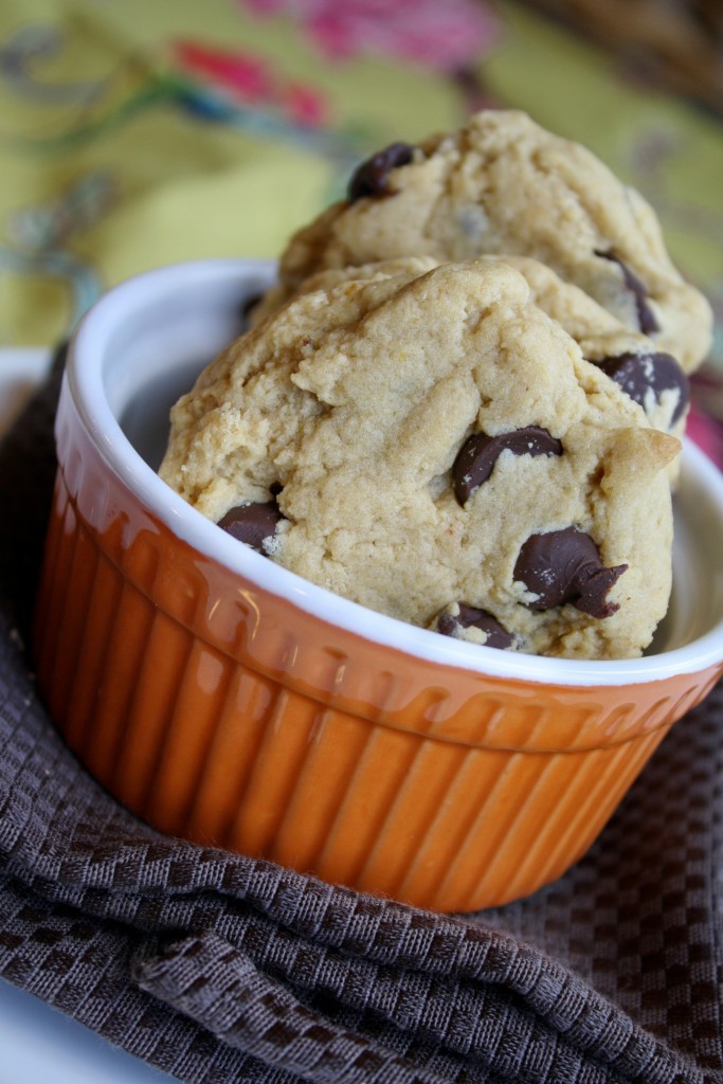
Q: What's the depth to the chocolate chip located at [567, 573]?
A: It's 21.5 centimeters away.
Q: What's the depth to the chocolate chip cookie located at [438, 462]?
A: It's 21.5 centimeters away.
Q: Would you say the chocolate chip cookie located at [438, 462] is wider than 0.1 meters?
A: No.
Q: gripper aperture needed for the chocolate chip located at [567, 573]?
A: Looks like 1.0 centimeters.
